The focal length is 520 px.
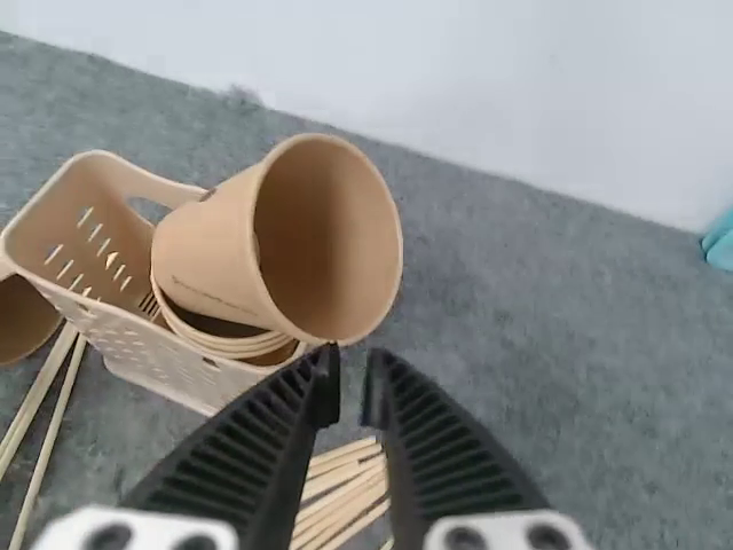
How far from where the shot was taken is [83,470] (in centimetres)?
34.0

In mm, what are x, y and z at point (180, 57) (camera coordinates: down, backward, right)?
(-205, -504, -175)

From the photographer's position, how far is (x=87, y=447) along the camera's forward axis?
34.7 centimetres

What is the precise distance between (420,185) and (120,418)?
30.7 centimetres

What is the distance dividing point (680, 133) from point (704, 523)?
1.020 ft

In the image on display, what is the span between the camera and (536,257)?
0.452 metres

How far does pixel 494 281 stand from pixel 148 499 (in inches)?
15.14

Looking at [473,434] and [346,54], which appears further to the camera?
[346,54]

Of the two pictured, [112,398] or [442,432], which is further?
[112,398]

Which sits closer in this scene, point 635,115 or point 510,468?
point 510,468

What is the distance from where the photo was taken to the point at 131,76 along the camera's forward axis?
1.700ft

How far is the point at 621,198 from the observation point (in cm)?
50.5

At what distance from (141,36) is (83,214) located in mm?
283

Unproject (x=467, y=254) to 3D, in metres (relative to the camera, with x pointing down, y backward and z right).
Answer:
(-0.014, -0.446, 0.091)

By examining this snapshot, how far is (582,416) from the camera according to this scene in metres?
0.392

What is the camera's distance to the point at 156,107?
19.74 inches

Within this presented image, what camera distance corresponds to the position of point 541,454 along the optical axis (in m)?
0.376
